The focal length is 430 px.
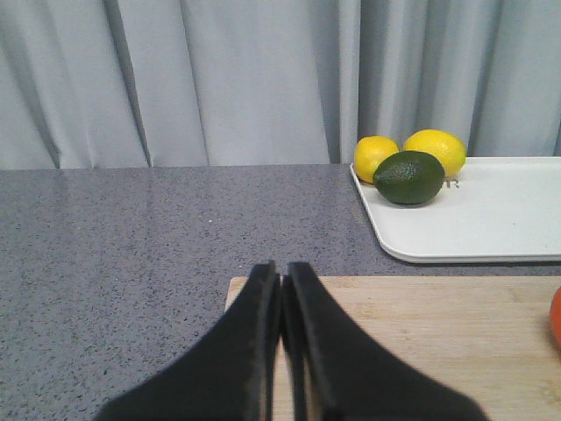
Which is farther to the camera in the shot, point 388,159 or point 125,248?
point 388,159

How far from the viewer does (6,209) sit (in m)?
0.554

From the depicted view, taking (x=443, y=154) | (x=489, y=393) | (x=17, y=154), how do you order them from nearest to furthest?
1. (x=489, y=393)
2. (x=443, y=154)
3. (x=17, y=154)

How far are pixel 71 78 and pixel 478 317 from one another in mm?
587

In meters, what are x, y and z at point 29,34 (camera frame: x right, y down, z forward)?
(-0.344, -0.214, 0.592)

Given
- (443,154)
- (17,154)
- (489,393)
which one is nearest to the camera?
(489,393)

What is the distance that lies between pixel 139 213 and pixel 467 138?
0.511 m

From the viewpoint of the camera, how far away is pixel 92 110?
24.91 inches

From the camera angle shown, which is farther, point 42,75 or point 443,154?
point 42,75

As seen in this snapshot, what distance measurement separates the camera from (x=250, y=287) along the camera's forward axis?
106mm

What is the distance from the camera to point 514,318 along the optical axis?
1.080ft

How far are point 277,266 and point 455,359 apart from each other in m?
0.184

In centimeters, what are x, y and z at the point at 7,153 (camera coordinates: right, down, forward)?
(-42.1, -5.7, 66.6)

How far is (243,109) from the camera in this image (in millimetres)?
650

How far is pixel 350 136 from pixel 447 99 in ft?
0.528

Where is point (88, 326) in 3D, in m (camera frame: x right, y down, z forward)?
(-0.156, 0.110, 0.352)

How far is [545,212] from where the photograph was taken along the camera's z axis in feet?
1.685

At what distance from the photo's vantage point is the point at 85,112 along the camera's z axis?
0.634 metres

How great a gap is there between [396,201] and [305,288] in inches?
17.53

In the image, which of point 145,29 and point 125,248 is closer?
point 125,248

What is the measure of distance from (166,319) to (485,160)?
51.8 cm

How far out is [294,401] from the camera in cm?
9.7

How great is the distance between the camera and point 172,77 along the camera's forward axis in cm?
61.5
